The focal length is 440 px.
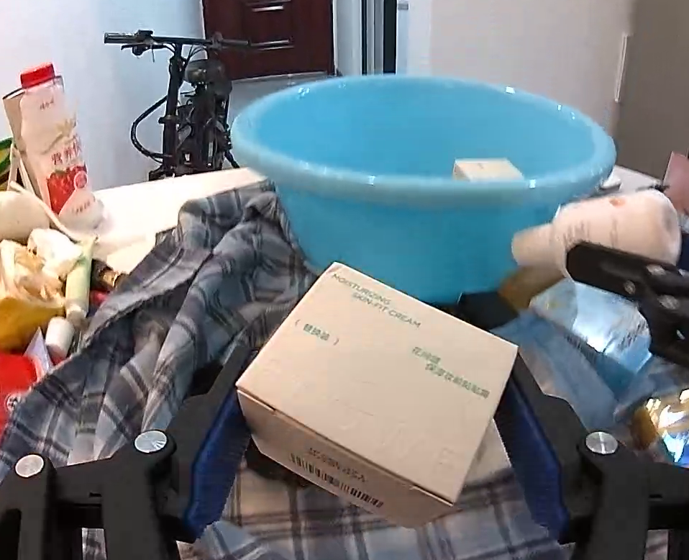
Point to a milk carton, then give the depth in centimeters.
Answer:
[50, 149], 36.2 centimeters

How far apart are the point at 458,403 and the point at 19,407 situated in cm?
24.5

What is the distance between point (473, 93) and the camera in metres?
0.423

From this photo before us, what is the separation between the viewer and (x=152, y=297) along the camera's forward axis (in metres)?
0.273

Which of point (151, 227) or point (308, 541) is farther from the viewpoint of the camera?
point (151, 227)

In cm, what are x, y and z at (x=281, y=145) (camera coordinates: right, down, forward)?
(-5.5, -11.5, 36.6)

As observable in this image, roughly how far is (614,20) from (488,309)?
1.860m

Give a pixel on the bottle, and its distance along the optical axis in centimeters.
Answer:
[611, 228], 16.0 centimeters

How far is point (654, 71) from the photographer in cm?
133.2

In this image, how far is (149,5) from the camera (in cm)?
186.2

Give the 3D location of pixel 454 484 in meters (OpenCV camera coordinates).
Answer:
(0.020, 0.039, 0.076)

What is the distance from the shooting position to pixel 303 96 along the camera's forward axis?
399 millimetres

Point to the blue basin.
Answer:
(417, 199)

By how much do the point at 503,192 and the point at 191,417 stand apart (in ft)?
0.596

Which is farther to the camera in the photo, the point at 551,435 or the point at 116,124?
the point at 116,124

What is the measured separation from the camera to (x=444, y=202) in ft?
0.697

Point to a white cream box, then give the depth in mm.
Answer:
(381, 386), 89 mm

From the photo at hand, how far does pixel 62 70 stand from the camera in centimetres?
106.3

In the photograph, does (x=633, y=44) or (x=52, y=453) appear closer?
(x=52, y=453)

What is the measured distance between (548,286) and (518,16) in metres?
1.529

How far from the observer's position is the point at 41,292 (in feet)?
0.886
